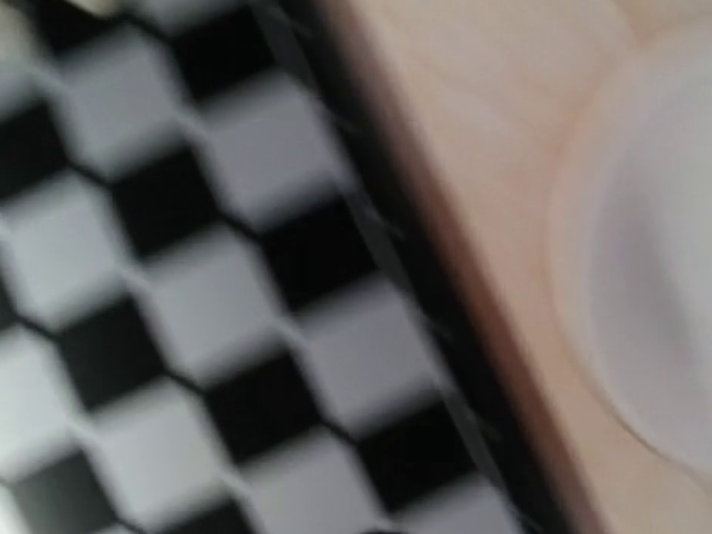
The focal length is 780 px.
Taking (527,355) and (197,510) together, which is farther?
(527,355)

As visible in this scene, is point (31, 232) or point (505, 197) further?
point (505, 197)

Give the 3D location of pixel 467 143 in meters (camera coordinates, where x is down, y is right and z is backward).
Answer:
(-0.037, 0.033, -0.228)

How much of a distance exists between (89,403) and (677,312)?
0.560 feet

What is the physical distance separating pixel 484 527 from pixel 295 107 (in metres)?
0.13

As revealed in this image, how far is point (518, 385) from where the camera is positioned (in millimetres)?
227

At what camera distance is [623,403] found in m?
0.17

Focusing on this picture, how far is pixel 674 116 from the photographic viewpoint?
19.7cm

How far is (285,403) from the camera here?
20.8cm

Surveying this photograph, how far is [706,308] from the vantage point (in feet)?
0.72

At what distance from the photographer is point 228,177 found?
20.8 cm

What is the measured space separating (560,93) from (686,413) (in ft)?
0.34

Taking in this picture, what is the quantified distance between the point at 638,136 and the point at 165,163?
12.6cm

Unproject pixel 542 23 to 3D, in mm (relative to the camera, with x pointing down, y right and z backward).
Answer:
(-75, 57, -229)

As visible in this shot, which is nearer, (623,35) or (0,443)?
(0,443)

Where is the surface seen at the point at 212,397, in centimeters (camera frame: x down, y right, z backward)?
(3.5, -3.9, -20.7)

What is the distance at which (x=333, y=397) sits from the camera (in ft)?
0.68

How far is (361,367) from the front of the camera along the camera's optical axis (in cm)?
20.9

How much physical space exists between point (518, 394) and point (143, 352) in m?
0.11

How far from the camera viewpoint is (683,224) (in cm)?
22.0

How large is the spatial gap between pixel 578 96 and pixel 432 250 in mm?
69
